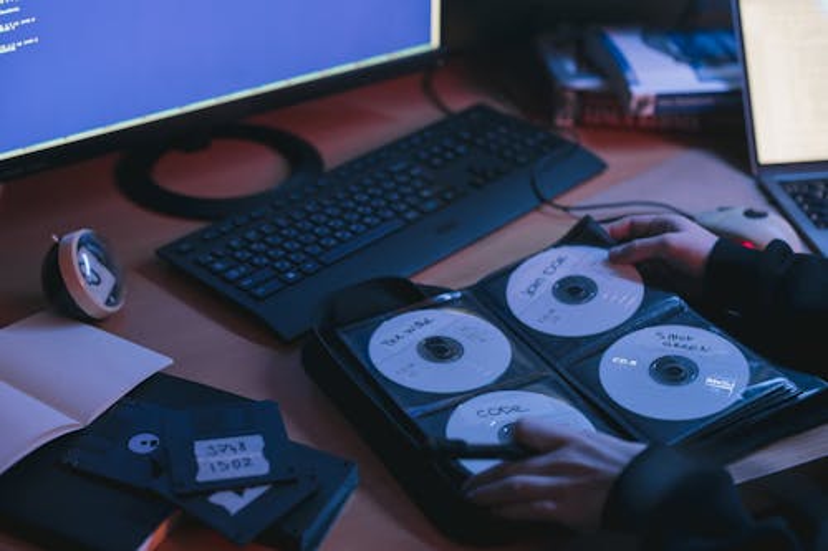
- What's the distance between the compact disc seen at <674, 373> and the monitor stand seen at <212, 206> in feet?
- 1.6 ft
- How far into the scene is the compact disc seen at <674, 373>, counting from the camera in feet?
- 4.3 ft
- Between the spot at pixel <226, 328> and the spot at pixel <774, 17>, which is at greater depth?
- the spot at pixel <774, 17>
- Camera-to-monitor stand range in feet?
- 5.1 ft
- In this image, is the spot at pixel <433, 383> over 2 ft away from the camera? Write 1 for yes and 0 for no.
- 1
- From the viewpoint of this shot, is the spot at pixel <356, 249> under 7 ft away? Write 1 for yes and 0 for no.
- 1
